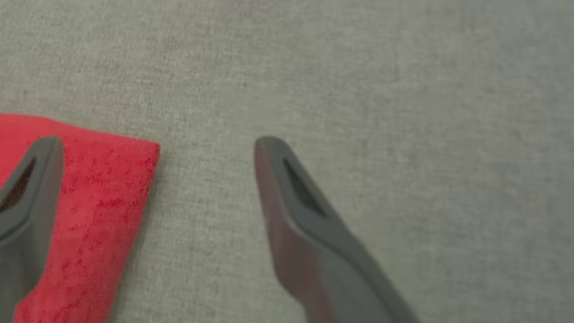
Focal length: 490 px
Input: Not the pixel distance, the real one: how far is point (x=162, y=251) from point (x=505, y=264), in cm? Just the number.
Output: 12.2
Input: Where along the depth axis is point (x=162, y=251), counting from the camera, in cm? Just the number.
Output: 18.3
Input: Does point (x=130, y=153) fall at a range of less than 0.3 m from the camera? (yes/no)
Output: Yes
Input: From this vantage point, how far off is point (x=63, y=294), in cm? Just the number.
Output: 15.9
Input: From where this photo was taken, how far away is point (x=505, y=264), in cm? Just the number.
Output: 19.9
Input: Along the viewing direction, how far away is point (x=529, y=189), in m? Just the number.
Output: 0.214
